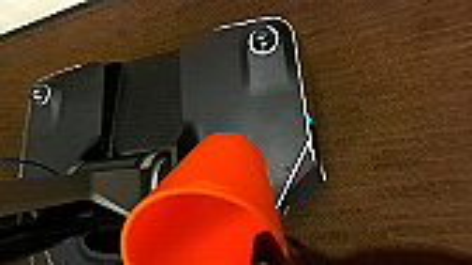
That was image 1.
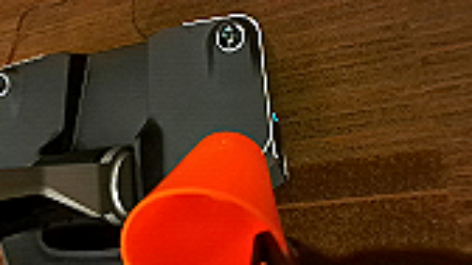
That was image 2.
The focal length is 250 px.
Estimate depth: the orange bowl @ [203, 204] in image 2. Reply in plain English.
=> Approximately 163 mm.
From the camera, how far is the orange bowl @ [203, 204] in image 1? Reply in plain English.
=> 162 mm, roughly.
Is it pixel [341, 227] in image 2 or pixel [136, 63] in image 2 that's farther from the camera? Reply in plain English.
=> pixel [341, 227] in image 2
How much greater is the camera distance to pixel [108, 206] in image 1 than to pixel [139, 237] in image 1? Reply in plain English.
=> Just about 185 mm.
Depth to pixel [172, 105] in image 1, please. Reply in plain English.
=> I'd estimate 538 mm.
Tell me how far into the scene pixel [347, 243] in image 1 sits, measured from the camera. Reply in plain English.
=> Its depth is about 665 mm.
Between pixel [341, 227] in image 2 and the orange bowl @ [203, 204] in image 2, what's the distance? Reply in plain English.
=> My estimate is 632 mm.
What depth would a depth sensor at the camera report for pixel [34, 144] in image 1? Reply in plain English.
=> Maybe 591 mm.
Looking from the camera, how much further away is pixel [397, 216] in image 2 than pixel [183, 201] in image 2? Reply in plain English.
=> by 503 mm
